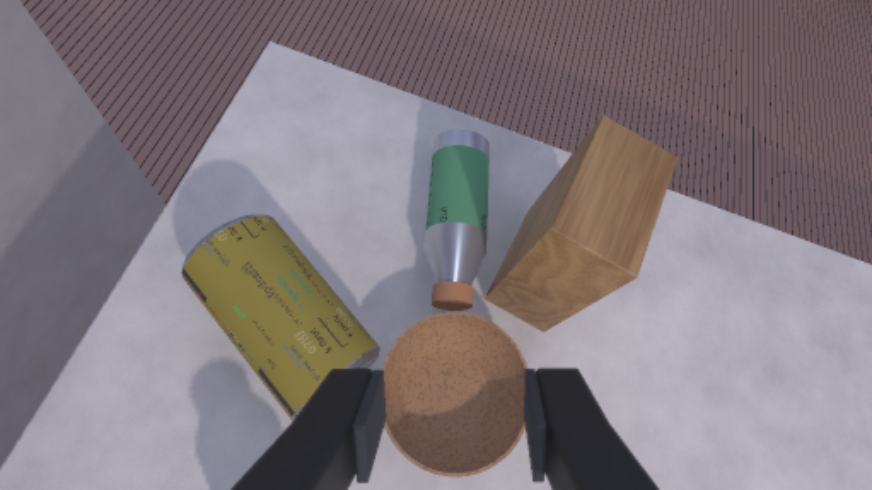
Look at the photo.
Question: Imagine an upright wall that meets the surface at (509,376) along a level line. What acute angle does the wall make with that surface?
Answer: 27 deg

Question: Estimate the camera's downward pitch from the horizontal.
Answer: 67 deg

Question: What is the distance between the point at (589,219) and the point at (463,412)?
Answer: 17.2 cm

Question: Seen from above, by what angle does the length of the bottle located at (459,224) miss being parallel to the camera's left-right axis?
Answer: 86 deg

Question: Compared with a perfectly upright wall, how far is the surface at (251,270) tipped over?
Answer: 89 deg

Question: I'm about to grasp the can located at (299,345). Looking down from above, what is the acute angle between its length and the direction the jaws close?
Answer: 47 deg

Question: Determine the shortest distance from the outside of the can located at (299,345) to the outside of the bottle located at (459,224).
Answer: 4.9 cm

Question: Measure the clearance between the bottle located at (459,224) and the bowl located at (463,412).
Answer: 0.9 cm

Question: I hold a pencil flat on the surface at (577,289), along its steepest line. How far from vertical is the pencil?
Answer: 0 deg

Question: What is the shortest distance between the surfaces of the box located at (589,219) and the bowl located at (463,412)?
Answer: 2.7 cm

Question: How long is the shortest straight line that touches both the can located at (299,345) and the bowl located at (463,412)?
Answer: 0.5 cm

